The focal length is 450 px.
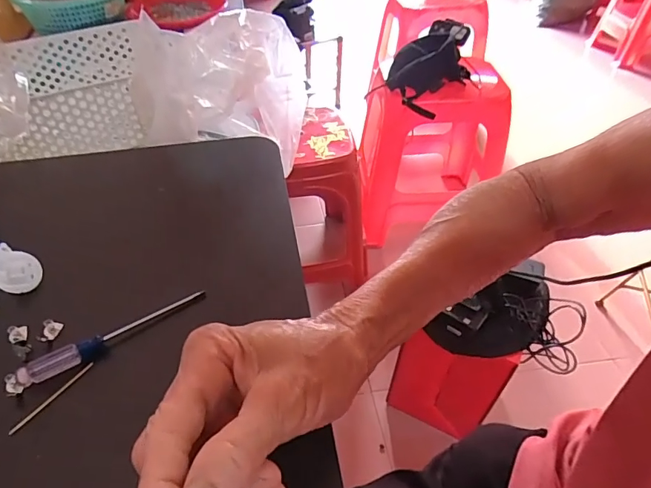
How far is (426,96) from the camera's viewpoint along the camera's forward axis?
112.6cm

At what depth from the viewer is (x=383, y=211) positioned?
1.37m

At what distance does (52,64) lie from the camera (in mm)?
703

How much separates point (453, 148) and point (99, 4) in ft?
3.91

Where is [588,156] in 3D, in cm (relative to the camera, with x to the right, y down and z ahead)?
(16.9, -5.6, 30.5)

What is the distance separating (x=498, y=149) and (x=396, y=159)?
0.969 ft

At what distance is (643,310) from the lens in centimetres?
117.6

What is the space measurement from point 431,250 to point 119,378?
8.85 inches

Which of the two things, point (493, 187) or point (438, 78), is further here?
point (438, 78)

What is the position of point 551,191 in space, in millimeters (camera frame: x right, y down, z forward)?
(157, -37, 327)

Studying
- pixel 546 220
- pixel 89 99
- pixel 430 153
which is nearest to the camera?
pixel 546 220

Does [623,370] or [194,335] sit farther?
[623,370]

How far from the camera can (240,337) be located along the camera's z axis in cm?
20.6

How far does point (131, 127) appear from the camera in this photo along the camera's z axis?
0.63m

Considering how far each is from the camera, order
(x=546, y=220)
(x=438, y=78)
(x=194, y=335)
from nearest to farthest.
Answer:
(x=194, y=335) → (x=546, y=220) → (x=438, y=78)

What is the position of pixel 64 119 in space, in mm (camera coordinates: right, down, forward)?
(-347, -166, 572)

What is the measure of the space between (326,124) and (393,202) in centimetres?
32.8

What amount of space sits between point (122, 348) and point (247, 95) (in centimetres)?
36.7

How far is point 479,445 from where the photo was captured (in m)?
0.41

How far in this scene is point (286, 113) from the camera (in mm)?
593

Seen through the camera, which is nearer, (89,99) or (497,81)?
(89,99)

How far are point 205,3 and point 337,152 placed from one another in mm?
523

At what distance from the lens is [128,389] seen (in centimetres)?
29.5
